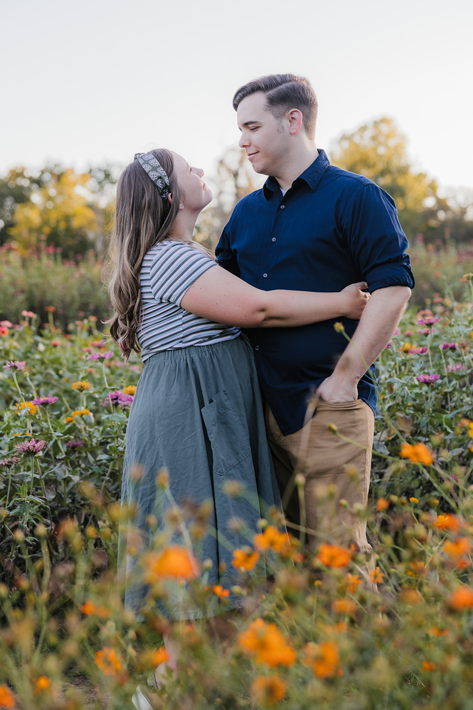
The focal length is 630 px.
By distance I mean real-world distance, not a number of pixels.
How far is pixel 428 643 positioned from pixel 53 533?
6.30 feet

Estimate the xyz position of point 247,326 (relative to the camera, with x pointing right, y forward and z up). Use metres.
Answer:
(0.04, 2.04, 0.09)

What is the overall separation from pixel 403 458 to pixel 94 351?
177 cm

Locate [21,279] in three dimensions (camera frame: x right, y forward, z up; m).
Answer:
(-2.62, 7.81, 0.92)

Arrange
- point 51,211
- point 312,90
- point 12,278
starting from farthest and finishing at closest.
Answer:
point 51,211 > point 12,278 > point 312,90

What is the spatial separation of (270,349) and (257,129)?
2.57ft

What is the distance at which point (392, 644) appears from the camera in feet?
3.52

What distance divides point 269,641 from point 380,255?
4.69 ft

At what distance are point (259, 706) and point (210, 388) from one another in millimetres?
1031

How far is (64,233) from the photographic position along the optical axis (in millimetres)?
27888

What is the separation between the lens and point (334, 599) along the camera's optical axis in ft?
3.90

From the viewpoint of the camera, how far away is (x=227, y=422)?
6.63ft

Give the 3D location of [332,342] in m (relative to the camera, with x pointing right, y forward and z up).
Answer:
(0.33, 2.14, 0.04)

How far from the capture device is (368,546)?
6.43ft

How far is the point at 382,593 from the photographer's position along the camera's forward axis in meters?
2.32

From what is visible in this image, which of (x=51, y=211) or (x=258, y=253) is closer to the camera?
(x=258, y=253)

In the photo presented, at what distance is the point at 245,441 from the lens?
6.60 feet

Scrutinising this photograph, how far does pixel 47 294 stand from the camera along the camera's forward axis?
765 centimetres

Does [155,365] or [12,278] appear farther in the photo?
[12,278]

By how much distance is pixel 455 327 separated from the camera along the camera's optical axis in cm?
316

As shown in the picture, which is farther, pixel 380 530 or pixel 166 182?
pixel 380 530

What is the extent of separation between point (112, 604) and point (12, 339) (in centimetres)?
391

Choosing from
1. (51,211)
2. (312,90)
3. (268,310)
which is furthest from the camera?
(51,211)
